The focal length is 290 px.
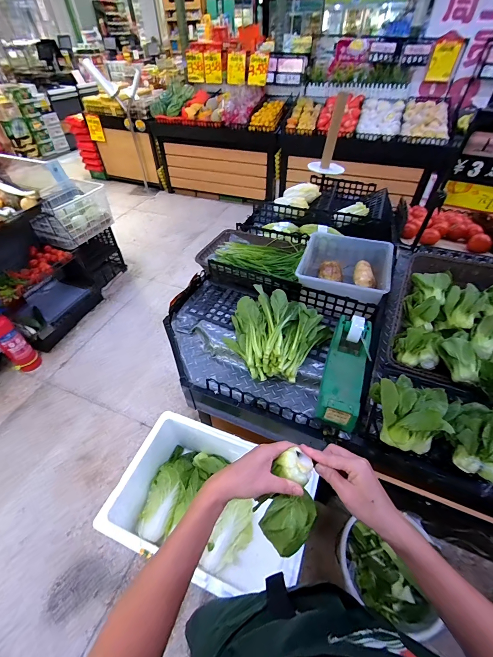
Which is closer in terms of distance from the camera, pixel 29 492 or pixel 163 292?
pixel 29 492

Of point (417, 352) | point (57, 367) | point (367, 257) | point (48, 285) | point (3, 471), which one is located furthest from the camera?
point (48, 285)

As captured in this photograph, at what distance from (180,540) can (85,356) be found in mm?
1937

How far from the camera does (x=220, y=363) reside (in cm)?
97.1

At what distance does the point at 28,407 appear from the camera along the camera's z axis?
1737mm

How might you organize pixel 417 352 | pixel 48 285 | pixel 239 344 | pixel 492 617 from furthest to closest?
pixel 48 285
pixel 239 344
pixel 417 352
pixel 492 617

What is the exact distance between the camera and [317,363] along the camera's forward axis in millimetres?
917

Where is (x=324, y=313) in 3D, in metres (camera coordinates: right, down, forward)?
(0.280, -0.055, 1.046)

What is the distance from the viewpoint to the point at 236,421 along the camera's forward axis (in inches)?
37.12

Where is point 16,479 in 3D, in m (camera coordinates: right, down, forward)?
(-1.183, 0.778, 1.489)

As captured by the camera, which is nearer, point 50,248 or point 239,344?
point 239,344

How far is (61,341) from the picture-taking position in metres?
2.079

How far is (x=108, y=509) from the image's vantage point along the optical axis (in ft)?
2.672

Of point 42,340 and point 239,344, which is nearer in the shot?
point 239,344

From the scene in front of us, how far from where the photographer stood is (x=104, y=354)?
2.005 metres

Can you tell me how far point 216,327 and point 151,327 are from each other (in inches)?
48.85

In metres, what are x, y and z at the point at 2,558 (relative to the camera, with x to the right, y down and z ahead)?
(-1.052, 0.995, 1.249)

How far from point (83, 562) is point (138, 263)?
7.292ft

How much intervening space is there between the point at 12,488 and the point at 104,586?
715 millimetres

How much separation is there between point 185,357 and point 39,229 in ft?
6.031

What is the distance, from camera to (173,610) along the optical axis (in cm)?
33.5

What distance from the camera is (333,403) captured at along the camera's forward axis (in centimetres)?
71.6

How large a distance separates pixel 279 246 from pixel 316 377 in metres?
0.635
